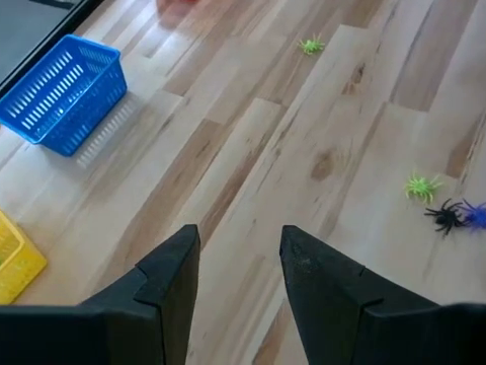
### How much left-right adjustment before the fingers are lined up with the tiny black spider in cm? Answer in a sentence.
To line the gripper up with the tiny black spider, it needs to move 19.0 cm right.

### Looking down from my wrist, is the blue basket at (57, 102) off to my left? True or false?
True.

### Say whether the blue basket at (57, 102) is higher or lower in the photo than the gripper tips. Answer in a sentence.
In the photo, the blue basket at (57, 102) appears higher than the gripper tips.

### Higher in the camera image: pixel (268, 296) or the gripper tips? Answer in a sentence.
In the camera image, the gripper tips appear higher than pixel (268, 296).

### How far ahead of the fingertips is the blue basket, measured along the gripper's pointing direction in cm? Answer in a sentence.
In the gripper's forward direction, the gap from the tips to the blue basket measures 38.1 cm.

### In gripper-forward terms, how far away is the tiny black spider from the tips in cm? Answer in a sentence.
The forward offset of the tiny black spider from the gripper's fingertips along the tool axis is 15.8 cm.

